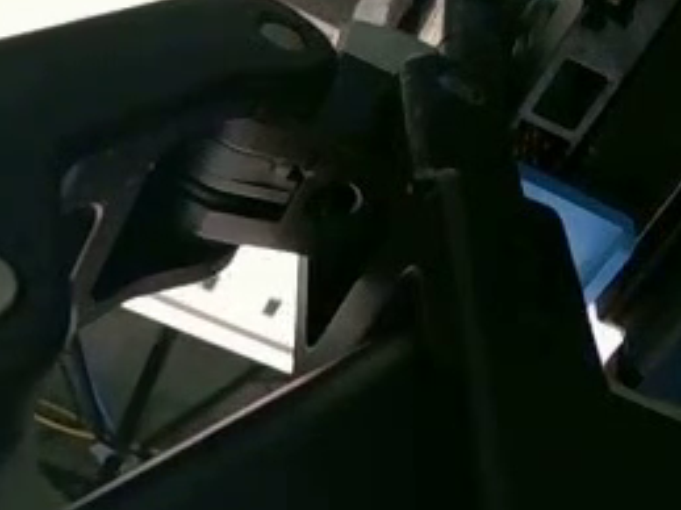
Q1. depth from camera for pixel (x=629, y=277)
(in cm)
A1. around 13.2 cm

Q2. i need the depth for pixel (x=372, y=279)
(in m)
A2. around 0.101 m

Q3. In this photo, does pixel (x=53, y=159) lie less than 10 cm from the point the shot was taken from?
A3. yes

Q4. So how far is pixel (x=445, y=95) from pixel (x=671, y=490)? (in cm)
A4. around 4.9 cm

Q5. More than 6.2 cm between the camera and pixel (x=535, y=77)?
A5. yes

